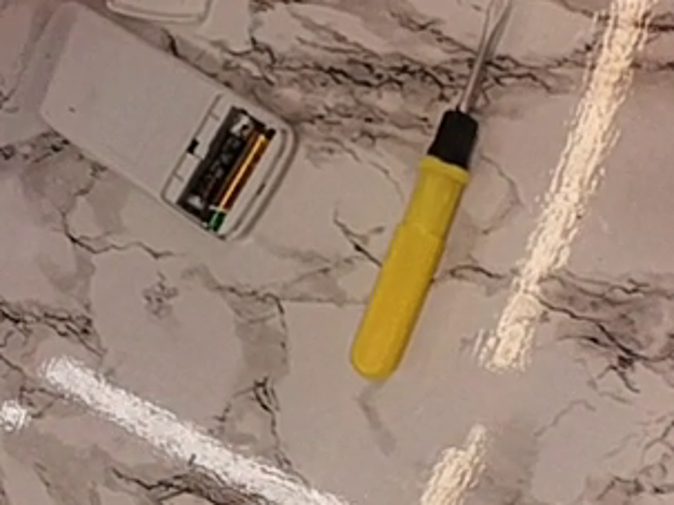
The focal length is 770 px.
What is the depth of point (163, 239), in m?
0.319
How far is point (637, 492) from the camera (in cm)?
24.3
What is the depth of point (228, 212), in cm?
29.6
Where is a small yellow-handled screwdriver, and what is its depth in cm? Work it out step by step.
Position in the image: (419, 243)
Edges: (367, 376), (509, 4)
Apparent size = sqrt((509 - 367)^2 + (376 - 4)^2) = 398 px
Real size: about 14.9 cm
Depth = focal length * real size / apparent size = 770 * 14.9 / 398 = 28.8 cm
